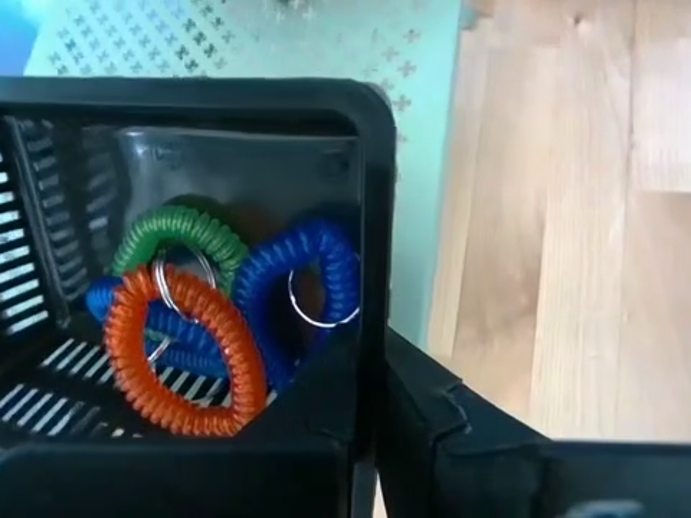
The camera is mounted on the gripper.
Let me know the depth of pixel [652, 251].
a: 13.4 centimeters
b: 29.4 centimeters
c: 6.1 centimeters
b
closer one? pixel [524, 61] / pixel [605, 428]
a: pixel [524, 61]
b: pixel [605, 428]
b
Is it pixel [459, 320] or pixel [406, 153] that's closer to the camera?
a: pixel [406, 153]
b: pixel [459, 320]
a
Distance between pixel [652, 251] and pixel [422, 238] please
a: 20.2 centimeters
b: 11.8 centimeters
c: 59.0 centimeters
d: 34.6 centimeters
a
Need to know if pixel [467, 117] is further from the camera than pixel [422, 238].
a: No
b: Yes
b
